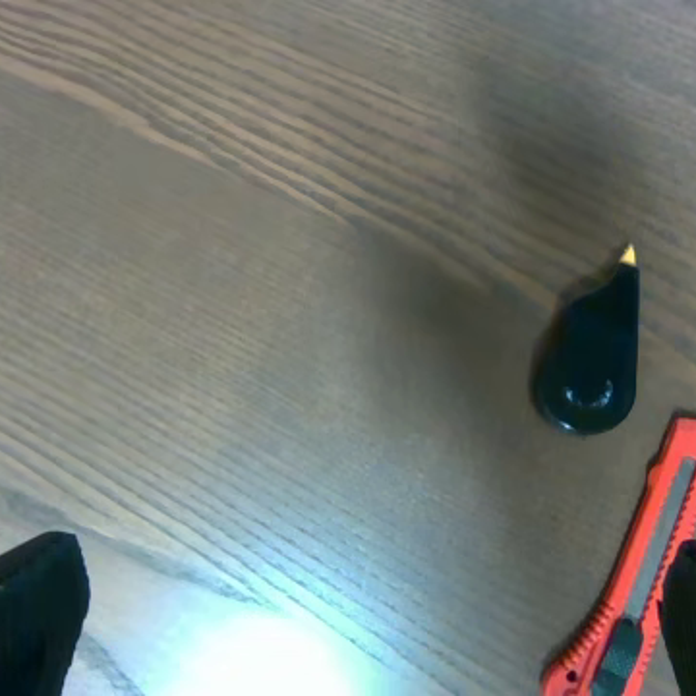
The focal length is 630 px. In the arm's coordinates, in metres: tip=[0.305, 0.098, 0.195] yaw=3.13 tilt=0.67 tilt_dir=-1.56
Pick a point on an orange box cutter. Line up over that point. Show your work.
Orange box cutter: at (600, 667)
Where the gripper would land: (373, 514)
Offset right in the image ≈ 0.101 m
Offset up in the image ≈ -0.065 m
Image right, in the arm's axes = (cos(yaw), sin(yaw)) = (cos(3.13), sin(3.13)) = (-1.000, 0.012)
Image up, in the arm's axes = (-sin(yaw), cos(yaw)) = (-0.012, -1.000)
Move = offset right × image right + offset up × image up = 0.101 × (-1.000, 0.012) + (-0.065) × (-0.012, -1.000) = (-0.100, 0.066) m
Goal = tip + move = (0.305, 0.098) + (-0.100, 0.066) = (0.205, 0.164) m
Distance to move = √((-0.100)² + 0.066²) = 0.120 m
Already lined up (within 0.02 m)? 0.120 ≥ 0.02, so no
